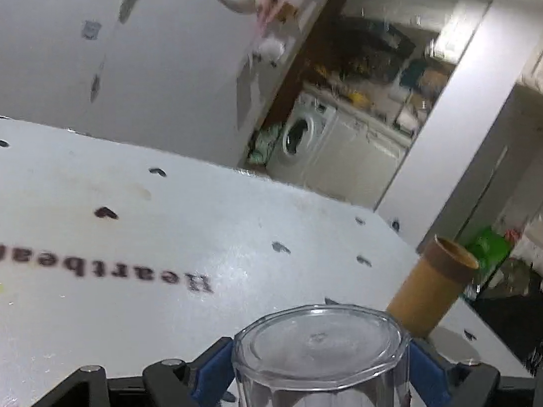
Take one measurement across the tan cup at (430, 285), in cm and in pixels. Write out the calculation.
Actual size ≈ 6.6 cm
Edge pixels: (411, 270), (453, 303)
Apparent size = √((453 − 411)² + (303 − 270)²) = 53 px
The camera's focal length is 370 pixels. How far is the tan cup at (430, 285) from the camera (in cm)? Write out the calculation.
Distance from the camera = focal length × actual size / apparent size = 370 × 6.6 / 53 = 46.1 cm
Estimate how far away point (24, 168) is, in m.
0.340
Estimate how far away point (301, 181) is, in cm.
291.1
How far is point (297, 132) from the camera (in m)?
3.065
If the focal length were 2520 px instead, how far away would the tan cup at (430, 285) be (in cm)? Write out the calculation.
Distance from the camera = focal length × actual size / apparent size = 2520 × 6.6 / 53 = 313.8 cm
